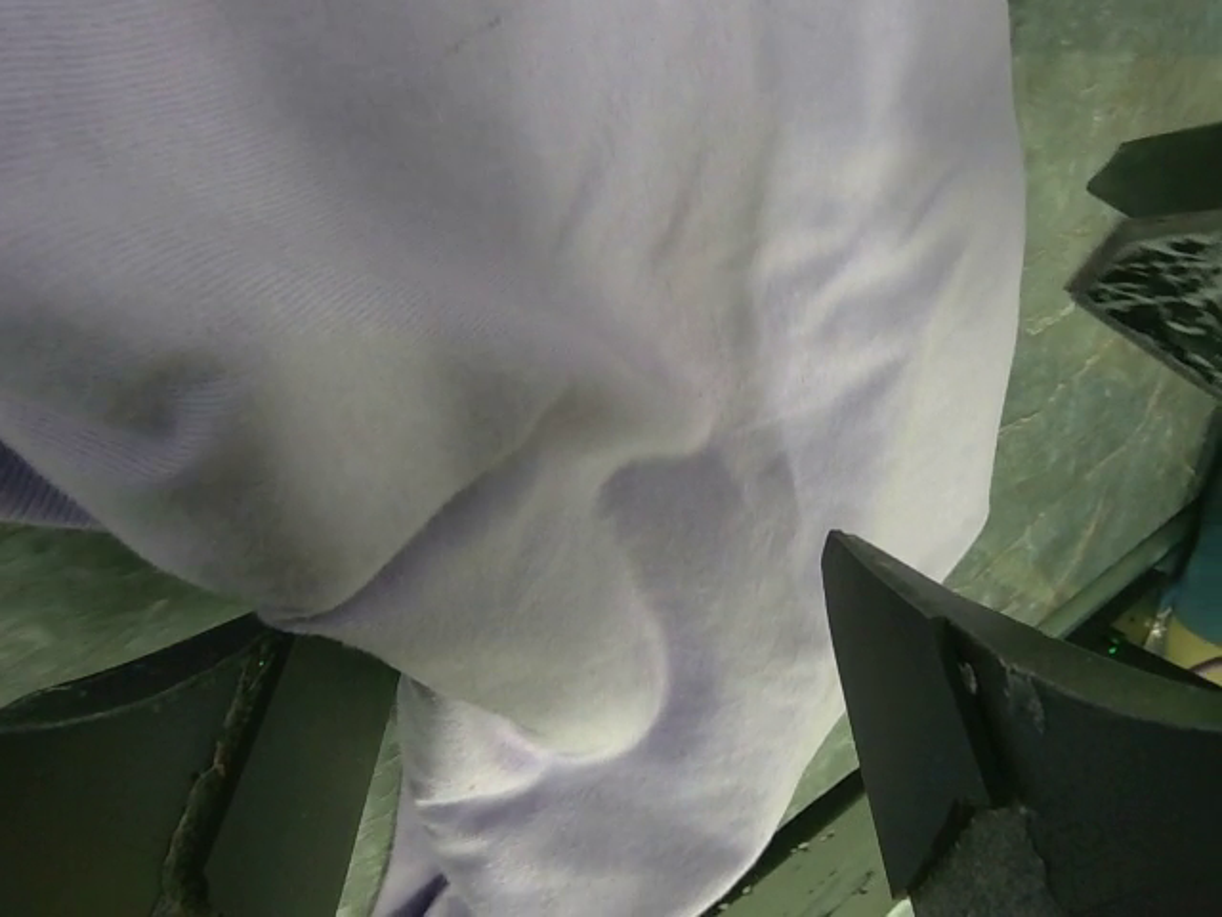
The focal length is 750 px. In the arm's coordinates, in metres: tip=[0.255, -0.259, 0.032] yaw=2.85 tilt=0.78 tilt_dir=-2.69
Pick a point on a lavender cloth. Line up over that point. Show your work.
Lavender cloth: at (482, 335)
Where the gripper would land: (605, 549)
Error right in the image ≈ -0.025 m
Error up in the image ≈ 0.048 m
Image right, in the arm's axes = (cos(yaw), sin(yaw)) = (cos(2.85), sin(2.85)) = (-0.958, 0.287)
Image up, in the arm's axes = (-sin(yaw), cos(yaw)) = (-0.287, -0.958)
Move = error right × image right + error up × image up = -0.025 × (-0.958, 0.287) + 0.048 × (-0.287, -0.958) = (0.010, -0.053) m
Target = tip + move = (0.255, -0.259) + (0.010, -0.053) = (0.265, -0.312) m
Length of the move = √(0.010² + (-0.053)²) = 0.054 m
Lined up before the move (within 0.02 m)? 0.054 ≥ 0.02, so no
